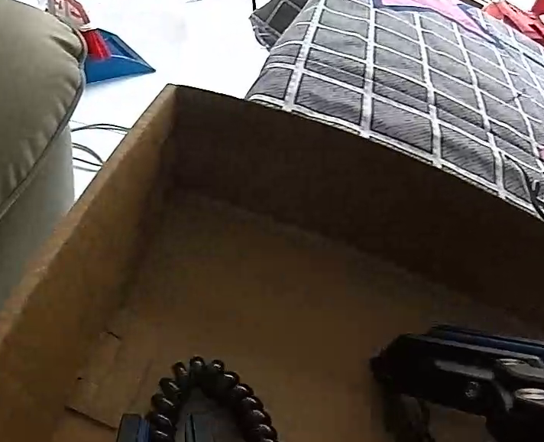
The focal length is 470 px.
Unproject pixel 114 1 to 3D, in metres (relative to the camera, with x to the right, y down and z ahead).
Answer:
(-0.492, -0.781, 1.451)

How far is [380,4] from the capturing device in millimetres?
395

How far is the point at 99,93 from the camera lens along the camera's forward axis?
1.088 meters

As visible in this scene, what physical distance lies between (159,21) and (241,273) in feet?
4.659

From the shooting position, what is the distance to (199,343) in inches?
5.92

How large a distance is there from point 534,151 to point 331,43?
0.518ft

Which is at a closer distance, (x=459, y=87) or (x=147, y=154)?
(x=147, y=154)

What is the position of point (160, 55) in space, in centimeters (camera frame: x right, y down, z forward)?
(-29.2, -47.5, 125.2)

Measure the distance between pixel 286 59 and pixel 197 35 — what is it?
1.195 metres

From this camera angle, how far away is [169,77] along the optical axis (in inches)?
46.64

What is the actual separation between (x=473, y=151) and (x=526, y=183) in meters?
0.040

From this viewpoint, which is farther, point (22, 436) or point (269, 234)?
point (269, 234)

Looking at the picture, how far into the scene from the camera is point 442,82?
1.043 ft

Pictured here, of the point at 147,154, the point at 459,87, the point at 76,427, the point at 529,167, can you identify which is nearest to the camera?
the point at 76,427

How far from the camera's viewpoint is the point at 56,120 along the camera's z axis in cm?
35.5

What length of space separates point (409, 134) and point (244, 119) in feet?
0.421

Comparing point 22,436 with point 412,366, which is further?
point 412,366

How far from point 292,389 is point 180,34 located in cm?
138.5

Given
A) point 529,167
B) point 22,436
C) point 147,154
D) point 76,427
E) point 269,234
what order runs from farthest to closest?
1. point 529,167
2. point 269,234
3. point 147,154
4. point 76,427
5. point 22,436

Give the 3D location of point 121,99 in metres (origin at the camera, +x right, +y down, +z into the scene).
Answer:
(-0.353, -0.306, 1.087)

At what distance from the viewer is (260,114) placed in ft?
0.531

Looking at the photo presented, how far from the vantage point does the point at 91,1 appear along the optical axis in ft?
4.696

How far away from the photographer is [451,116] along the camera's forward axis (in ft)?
0.936
